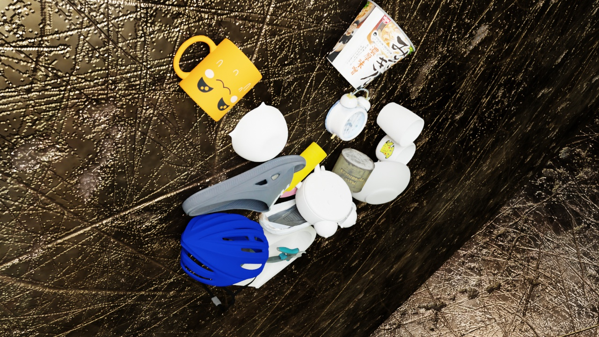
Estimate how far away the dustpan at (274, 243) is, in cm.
112.3
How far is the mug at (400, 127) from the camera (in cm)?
107.4
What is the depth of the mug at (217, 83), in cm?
62.9
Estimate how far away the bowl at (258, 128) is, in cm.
80.6
